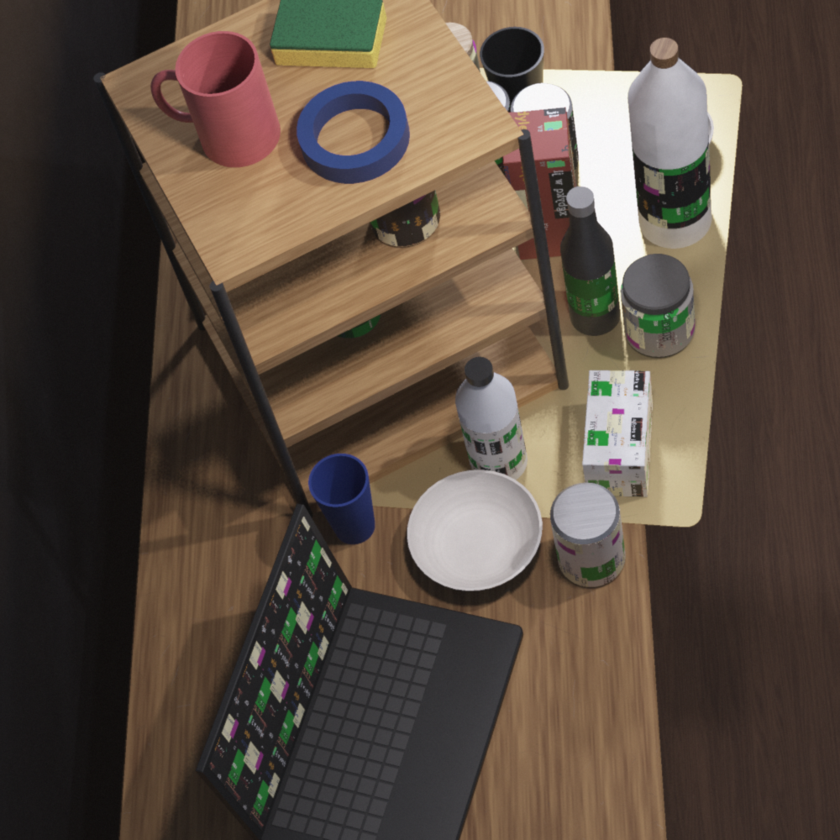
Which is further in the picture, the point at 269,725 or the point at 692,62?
the point at 692,62

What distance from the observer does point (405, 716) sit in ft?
7.419

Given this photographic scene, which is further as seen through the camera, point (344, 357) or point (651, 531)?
point (651, 531)

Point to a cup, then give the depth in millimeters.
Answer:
(513, 59), 2637 millimeters

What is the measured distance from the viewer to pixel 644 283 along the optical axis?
2390mm

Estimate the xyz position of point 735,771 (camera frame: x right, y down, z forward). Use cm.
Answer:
(44.0, 49.0, 296.5)

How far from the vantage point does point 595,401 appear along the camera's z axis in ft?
7.729

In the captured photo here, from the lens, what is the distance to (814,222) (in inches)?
134.45

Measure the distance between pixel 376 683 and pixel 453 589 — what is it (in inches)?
5.52

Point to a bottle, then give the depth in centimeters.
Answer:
[589, 267], 236.6 centimeters

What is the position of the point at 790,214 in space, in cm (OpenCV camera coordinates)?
(59.8, -33.1, 342.9)

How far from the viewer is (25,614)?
2.287 meters

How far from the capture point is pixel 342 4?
84.11 inches

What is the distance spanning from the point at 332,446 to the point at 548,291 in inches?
13.05

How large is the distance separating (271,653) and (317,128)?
21.08 inches

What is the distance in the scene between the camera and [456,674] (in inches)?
89.70

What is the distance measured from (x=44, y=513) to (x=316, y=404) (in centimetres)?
34.4

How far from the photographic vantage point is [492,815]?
2204mm

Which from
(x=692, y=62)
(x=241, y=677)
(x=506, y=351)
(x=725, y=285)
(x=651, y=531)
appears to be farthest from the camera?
(x=692, y=62)
